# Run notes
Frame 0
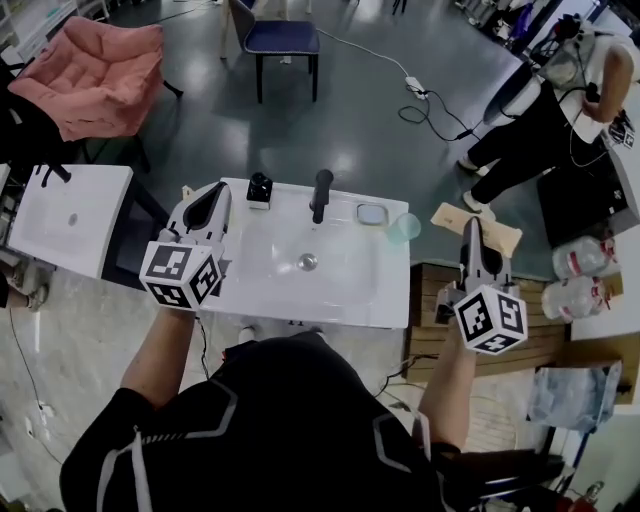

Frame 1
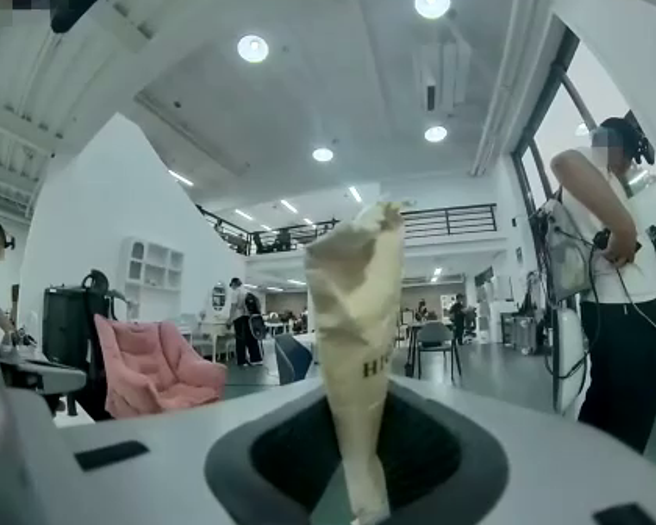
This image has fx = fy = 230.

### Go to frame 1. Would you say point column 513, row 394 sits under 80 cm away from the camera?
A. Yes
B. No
B. No

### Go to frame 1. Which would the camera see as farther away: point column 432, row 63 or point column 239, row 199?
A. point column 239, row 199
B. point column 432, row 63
A. point column 239, row 199

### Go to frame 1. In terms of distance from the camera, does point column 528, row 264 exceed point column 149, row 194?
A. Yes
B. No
A. Yes

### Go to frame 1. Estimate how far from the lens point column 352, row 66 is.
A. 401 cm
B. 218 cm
A. 401 cm

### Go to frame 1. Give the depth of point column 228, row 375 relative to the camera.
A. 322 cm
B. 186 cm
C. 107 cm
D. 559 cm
A. 322 cm

